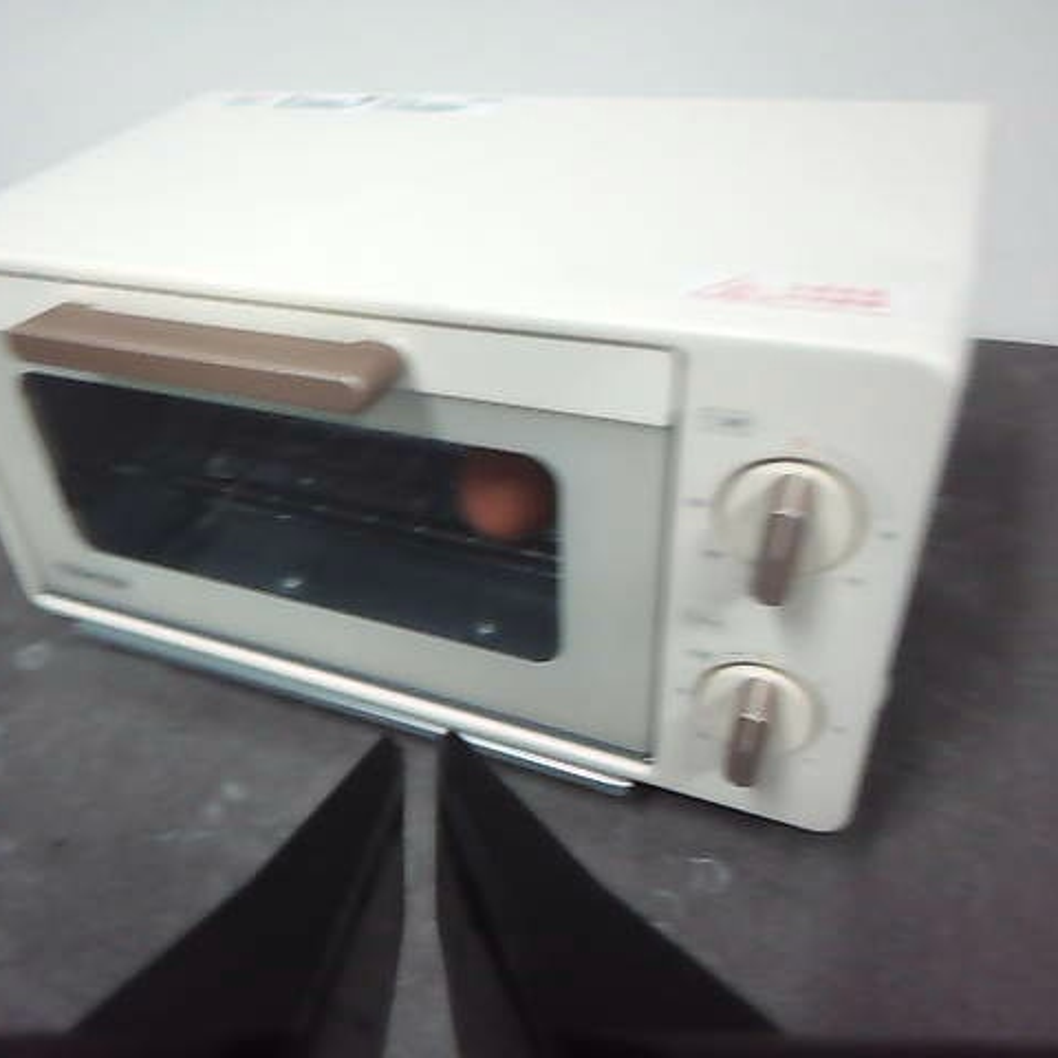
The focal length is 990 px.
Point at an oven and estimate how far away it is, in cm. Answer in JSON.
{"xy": [574, 221], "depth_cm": 31.8}
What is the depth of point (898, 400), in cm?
23.9
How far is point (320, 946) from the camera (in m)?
0.07
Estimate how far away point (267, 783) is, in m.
0.41
